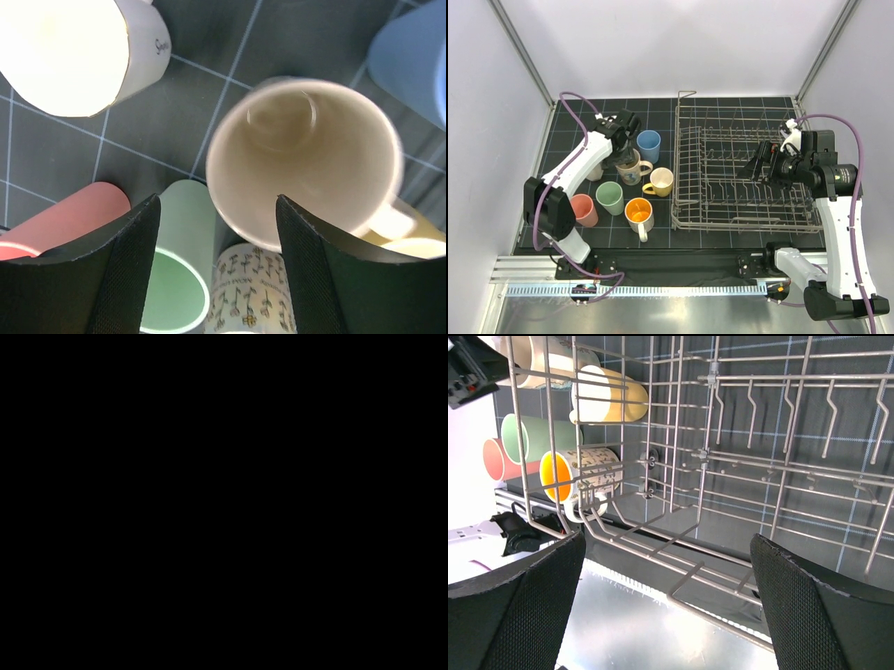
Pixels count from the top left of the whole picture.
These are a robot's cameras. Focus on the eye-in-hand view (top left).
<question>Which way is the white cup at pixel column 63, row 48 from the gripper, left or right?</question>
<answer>left</answer>
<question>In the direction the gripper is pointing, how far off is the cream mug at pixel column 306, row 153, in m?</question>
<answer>0.080 m</answer>
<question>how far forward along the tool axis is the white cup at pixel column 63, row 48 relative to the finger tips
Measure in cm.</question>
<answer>6.4 cm</answer>
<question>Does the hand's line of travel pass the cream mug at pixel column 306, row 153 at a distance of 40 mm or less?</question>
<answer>no</answer>
